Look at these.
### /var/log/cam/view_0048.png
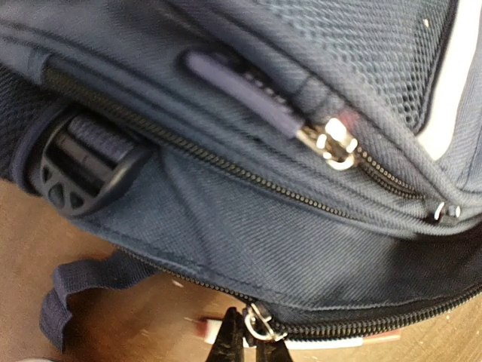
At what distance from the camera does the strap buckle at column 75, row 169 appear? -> Approx. 67 millimeters.
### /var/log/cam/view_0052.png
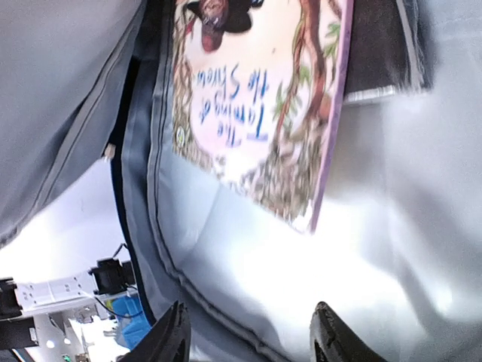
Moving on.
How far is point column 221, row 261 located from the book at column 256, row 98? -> Approx. 129 millimeters.
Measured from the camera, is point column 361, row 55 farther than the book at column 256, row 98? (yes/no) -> No.
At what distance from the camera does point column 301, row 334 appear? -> Approx. 135 millimeters.
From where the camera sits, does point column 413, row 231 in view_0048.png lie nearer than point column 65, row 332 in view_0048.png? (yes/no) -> Yes.
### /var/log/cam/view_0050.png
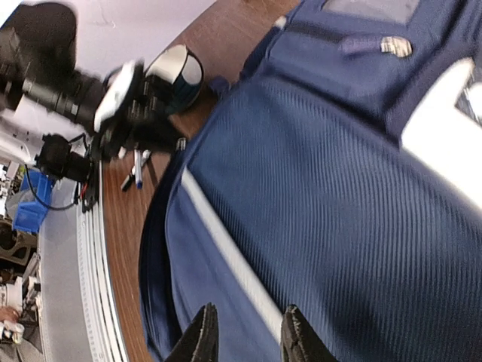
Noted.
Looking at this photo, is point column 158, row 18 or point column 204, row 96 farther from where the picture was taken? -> Point column 158, row 18.
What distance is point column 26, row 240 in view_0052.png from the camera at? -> Approx. 546 millimeters.
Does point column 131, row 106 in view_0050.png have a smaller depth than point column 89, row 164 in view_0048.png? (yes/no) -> No.
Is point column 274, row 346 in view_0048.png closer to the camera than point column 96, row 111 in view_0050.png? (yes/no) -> Yes.
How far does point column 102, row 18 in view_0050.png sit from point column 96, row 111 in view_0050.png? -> Approx. 452 millimeters.
